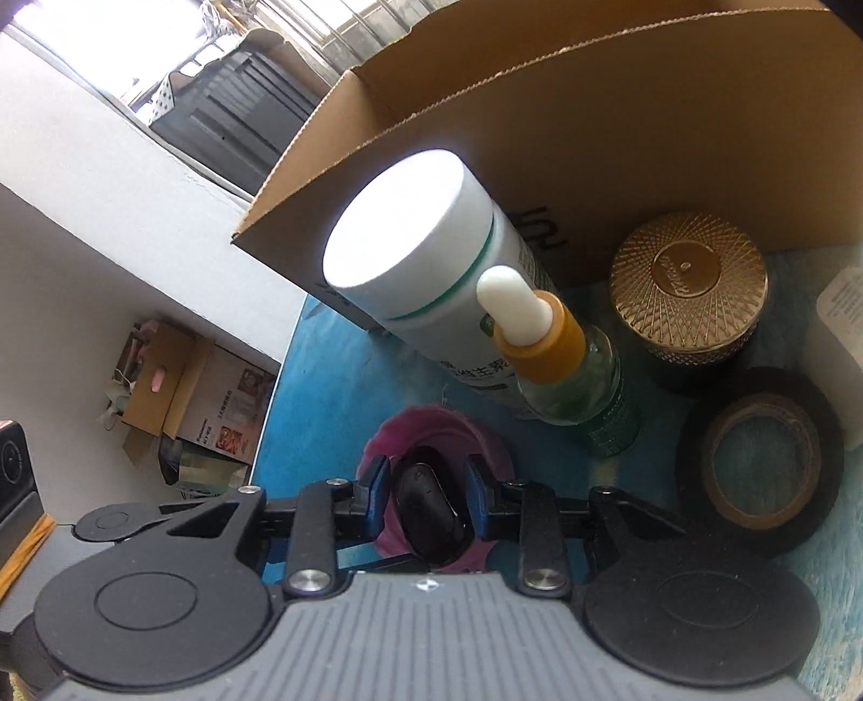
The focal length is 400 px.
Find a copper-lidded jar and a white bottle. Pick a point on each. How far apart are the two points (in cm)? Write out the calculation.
Copper-lidded jar: pixel (687, 283), depth ≈ 10.2 cm
White bottle: pixel (409, 252), depth ≈ 8.7 cm
Difference across the image ≈ 8.3 cm
Depth difference = 10.2 − 8.7 = 1.5 cm
Distance = √(difference across the image² + depth difference²) = √(8.3² + 1.5²) = 8.4 cm
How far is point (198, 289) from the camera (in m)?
0.760
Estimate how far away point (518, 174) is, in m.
0.123
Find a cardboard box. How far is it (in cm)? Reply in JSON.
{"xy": [597, 117], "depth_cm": 9.4}
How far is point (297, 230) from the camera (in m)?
0.171
